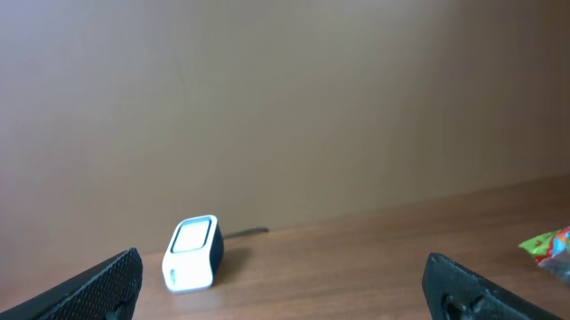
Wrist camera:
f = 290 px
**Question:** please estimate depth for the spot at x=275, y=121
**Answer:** About 0.601m from the camera.

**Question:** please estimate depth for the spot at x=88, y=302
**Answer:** About 0.070m from the camera.

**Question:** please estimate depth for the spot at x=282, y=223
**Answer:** About 0.660m from the camera.

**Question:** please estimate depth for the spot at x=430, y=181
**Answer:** About 0.616m from the camera.

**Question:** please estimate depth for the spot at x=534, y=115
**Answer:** About 0.570m from the camera.

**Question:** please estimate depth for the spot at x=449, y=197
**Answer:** About 0.623m from the camera.

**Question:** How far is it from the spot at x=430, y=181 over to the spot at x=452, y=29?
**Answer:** Approximately 0.298m.

